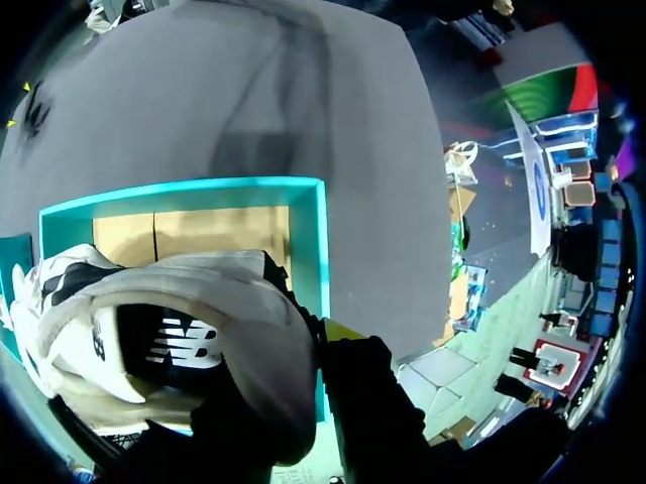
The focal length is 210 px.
Operator: How far does the camera sit from the point at <423, 369>? Tell me briefly.
Robot: Approximately 92.6 centimetres.
Operator: Please compute the straight-line distance between the point at <220, 86> and the point at <386, 218>. Answer in a sentence.
Robot: I get 38.9 centimetres.
Operator: Looking at this photo, what's the depth of the point at <220, 86>? Tell me briefly.
Robot: Roughly 27.4 centimetres.
Operator: camera to the point at <418, 226> distance pls
Answer in a sentence.
Robot: It's 40.4 centimetres away.
Operator: From the camera's point of view, which is nearer: the point at <386, 218> or the point at <202, 234>? Tell me briefly.
Robot: the point at <202, 234>
Operator: The point at <417, 98> — depth? Answer in a sentence.
Robot: The camera is 40.1 centimetres from the point at <417, 98>.
Operator: What's the camera depth reading for the point at <320, 103>? Tell me briefly.
Robot: Close to 33.0 centimetres.
